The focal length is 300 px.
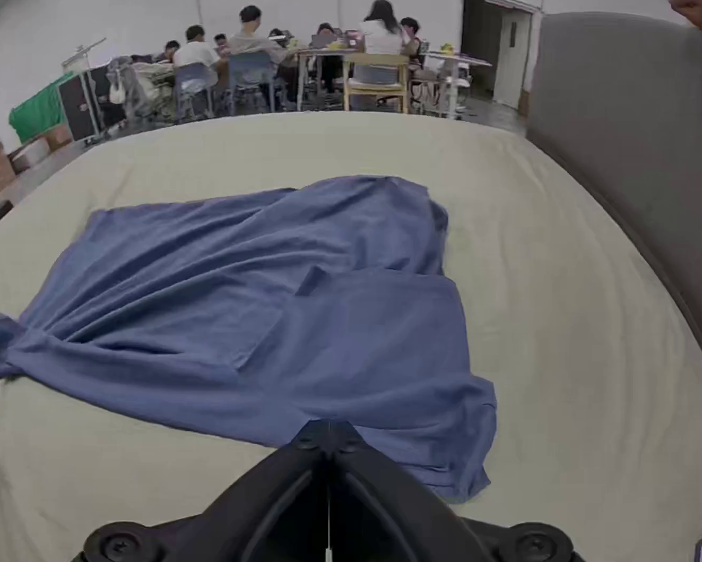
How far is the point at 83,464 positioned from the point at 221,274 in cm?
26.5

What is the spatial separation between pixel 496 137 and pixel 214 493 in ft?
3.704

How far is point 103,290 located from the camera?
1.079ft

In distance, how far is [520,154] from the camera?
770mm

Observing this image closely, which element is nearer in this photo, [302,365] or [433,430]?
[433,430]

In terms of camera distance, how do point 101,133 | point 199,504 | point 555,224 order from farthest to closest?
point 101,133, point 555,224, point 199,504

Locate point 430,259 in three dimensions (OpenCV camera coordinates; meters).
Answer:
(0.101, -0.028, 0.374)

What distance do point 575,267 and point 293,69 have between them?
338.7 centimetres

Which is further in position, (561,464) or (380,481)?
(561,464)

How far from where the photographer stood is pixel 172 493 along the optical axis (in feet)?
0.566

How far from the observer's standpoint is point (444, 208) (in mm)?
478

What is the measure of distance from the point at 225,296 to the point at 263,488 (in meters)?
0.286

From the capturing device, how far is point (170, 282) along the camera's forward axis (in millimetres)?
337

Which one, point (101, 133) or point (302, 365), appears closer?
point (302, 365)

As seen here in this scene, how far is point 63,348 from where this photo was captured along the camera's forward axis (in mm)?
242

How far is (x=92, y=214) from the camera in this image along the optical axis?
46.9 cm

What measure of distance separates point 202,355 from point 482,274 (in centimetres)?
34.3

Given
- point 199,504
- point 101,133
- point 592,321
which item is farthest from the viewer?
point 101,133

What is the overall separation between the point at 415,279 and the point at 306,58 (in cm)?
336.2

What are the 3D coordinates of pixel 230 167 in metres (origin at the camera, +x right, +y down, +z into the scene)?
(-0.262, -0.254, 0.606)

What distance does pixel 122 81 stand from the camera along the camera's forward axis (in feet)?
7.452

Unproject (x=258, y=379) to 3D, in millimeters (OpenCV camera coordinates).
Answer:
(-83, 88, 252)

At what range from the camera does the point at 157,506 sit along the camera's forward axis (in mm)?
162
